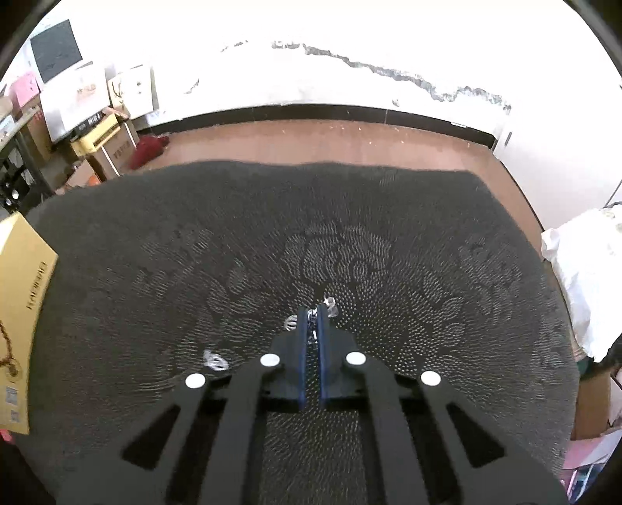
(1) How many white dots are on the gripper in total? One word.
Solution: Four
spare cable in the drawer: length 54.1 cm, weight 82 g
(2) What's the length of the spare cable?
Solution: It's 54.1 cm
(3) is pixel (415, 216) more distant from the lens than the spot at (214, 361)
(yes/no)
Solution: yes
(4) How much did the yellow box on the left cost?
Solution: The photo can't tell me what the yellow box cost.
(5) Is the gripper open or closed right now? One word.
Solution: Closed
